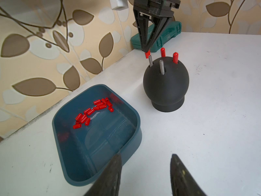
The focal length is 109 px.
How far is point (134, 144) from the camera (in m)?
0.224
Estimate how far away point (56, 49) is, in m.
0.423
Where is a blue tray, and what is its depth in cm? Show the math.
Pixel: (139, 134)
Edge pixels: (58, 153), (135, 109)
Apparent span = √((135 − 58)² + (153 − 109)²) = 89 px
Actual span ≈ 18.0 cm
Depth = focal length × actual span ÷ apparent span = 109 × 18.0 ÷ 89 = 22.0 cm
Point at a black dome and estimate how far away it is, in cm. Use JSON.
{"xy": [165, 88], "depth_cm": 23.9}
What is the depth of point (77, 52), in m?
0.476
